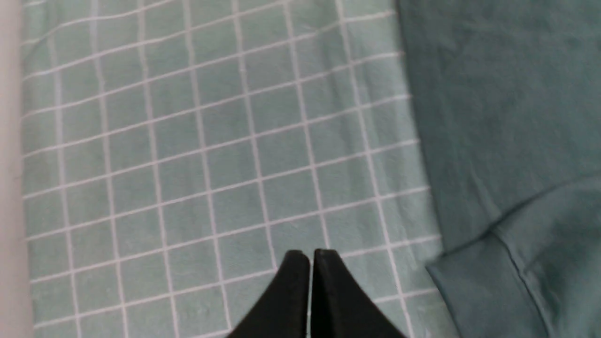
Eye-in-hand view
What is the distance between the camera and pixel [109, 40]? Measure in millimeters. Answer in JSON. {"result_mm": 421}
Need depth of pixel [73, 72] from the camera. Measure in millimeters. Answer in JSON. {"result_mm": 422}
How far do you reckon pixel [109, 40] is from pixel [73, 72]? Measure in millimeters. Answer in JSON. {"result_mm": 48}
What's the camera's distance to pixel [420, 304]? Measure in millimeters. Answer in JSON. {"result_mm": 321}
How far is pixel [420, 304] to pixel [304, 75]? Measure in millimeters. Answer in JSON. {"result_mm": 211}
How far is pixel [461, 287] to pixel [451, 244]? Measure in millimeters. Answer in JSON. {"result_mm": 32}
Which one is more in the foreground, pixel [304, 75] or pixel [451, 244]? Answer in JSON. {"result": "pixel [451, 244]"}
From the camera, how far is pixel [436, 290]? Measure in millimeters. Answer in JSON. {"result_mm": 320}
